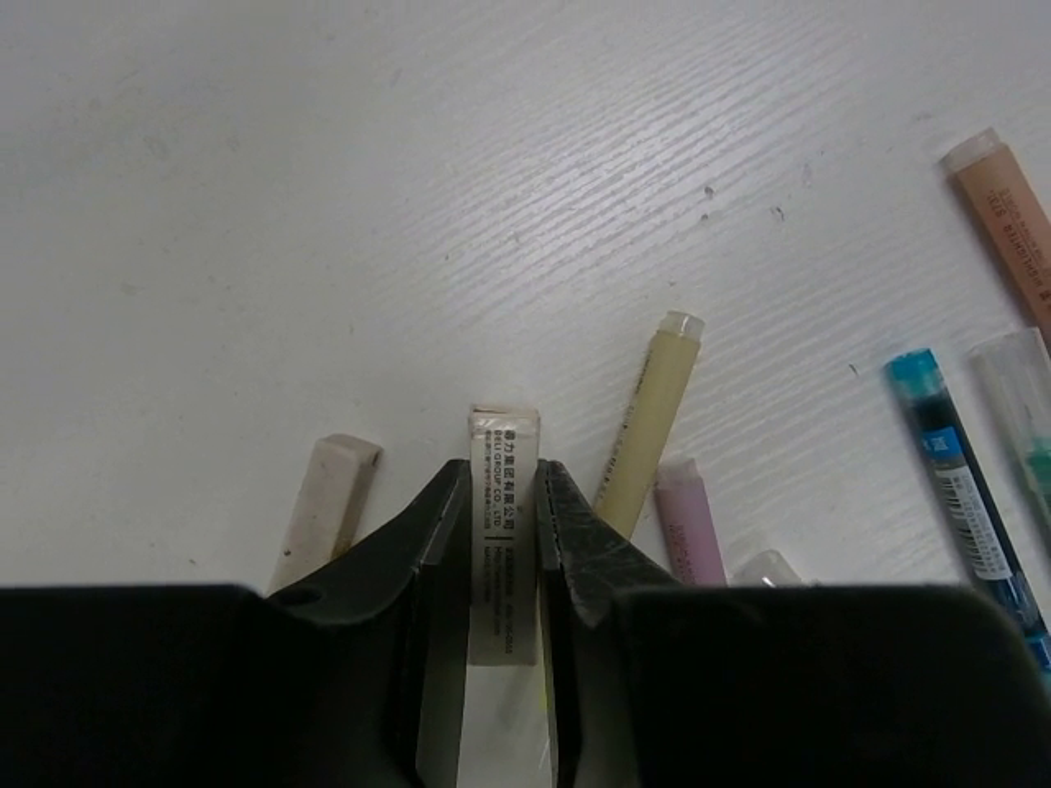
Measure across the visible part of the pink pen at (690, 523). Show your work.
Real span ≈ 1.3 cm
Edge pixels: (662, 530), (712, 518)
Span in the image = √((712 − 662)² + (530 − 518)²) = 51 px
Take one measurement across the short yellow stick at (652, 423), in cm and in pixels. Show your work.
Real span ≈ 1.1 cm
Edge pixels: (625, 414), (669, 430)
Span in the image = √((669 − 625)² + (430 − 414)²) = 47 px
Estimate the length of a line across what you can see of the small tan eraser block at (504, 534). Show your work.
Real span ≈ 5.6 cm
Edge pixels: (503, 665), (505, 409)
Span in the image = √((505 − 503)² + (665 − 409)²) = 256 px
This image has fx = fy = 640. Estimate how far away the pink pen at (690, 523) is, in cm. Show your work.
Depth = focal length × real span / span in the image = 640 × 1.3 / 51 = 16.3 cm
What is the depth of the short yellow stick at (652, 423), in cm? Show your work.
Depth = focal length × real span / span in the image = 640 × 1.1 / 47 = 15.0 cm
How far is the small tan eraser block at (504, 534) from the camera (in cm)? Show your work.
Depth = focal length × real span / span in the image = 640 × 5.6 / 256 = 14.0 cm
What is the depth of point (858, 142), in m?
0.162
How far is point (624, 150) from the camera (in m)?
0.164
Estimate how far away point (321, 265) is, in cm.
16.8
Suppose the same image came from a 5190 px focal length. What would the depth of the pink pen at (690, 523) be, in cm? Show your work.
Depth = focal length × real span / span in the image = 5190 × 1.3 / 51 = 132.3 cm
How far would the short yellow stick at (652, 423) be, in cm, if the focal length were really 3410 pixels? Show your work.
Depth = focal length × real span / span in the image = 3410 × 1.1 / 47 = 79.8 cm
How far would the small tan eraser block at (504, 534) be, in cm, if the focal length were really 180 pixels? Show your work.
Depth = focal length × real span / span in the image = 180 × 5.6 / 256 = 3.9 cm
